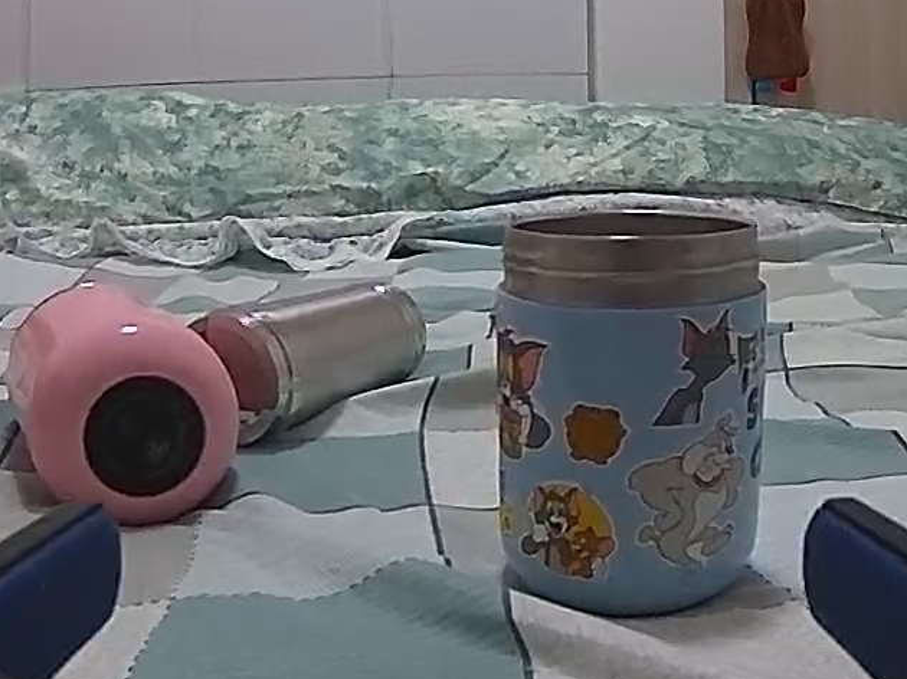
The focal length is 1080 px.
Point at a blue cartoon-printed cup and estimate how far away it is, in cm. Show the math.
Position in the image: (631, 415)
Opposite edges: (497, 414), (762, 414)
Span in pixels = 762 − 497 = 265 px
True span ≈ 7.7 cm
Distance from the camera = focal length × true span / span in pixels = 1080 × 7.7 / 265 = 31.4 cm
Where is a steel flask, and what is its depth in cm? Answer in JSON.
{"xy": [321, 360], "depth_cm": 51.9}
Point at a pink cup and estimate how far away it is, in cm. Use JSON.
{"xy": [123, 407], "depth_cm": 37.1}
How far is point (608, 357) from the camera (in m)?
0.291
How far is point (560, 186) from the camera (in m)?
1.153
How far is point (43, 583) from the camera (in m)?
0.116
